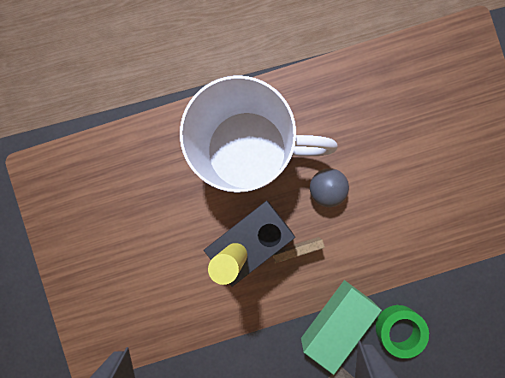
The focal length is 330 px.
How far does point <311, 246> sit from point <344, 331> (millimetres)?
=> 87
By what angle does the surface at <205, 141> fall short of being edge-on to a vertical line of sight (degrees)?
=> 5
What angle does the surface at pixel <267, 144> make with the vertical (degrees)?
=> 90
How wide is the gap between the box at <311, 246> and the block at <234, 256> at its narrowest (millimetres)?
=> 5
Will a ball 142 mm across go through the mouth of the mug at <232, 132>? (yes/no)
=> no
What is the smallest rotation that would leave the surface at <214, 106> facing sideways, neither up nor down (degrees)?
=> 4
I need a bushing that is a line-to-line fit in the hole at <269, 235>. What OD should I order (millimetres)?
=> 20
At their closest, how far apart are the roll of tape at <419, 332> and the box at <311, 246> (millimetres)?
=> 98
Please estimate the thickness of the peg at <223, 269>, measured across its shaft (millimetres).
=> 20
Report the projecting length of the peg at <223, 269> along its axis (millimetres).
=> 65
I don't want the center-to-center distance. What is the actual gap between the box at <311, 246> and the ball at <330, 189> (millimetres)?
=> 33
